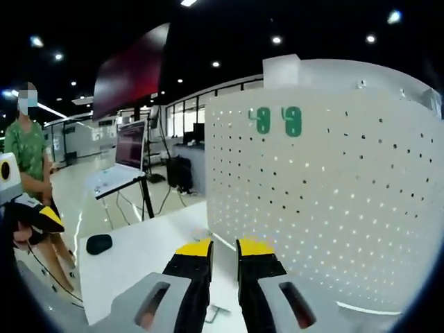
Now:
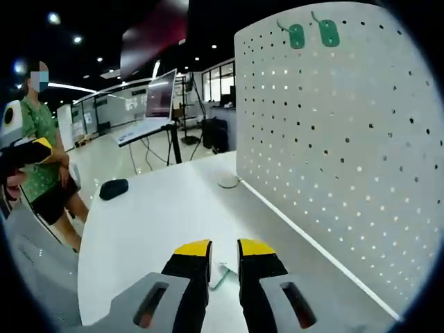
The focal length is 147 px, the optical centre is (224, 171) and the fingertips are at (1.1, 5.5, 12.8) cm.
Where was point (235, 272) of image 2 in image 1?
[225, 308]
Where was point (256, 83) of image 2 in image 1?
[224, 148]
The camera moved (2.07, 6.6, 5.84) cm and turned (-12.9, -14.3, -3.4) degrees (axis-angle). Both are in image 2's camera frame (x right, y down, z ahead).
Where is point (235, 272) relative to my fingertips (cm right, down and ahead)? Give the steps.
In image 1: (225, 308)
Lens distortion: too large to triangulate
Depth: about 17.0 cm
Right of the camera: about 1.5 cm
Down from the camera: about 14.1 cm
Offset = (right, down, depth) - fingertips = (1.5, 14.1, 17.0) - (1.1, 5.5, 12.8) = (0.4, 8.6, 4.2) cm
Between the fingers? no
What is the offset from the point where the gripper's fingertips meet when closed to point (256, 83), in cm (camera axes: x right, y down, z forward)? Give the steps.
In image 1: (224, 148)
Lens distortion: too large to triangulate
Depth: about 22.8 cm
Right of the camera: about 5.8 cm
Down from the camera: about -16.0 cm
Offset = (right, down, depth) - fingertips = (5.8, -16.0, 22.8) - (1.1, 5.5, 12.8) = (4.7, -21.5, 10.0) cm
Between the fingers? no
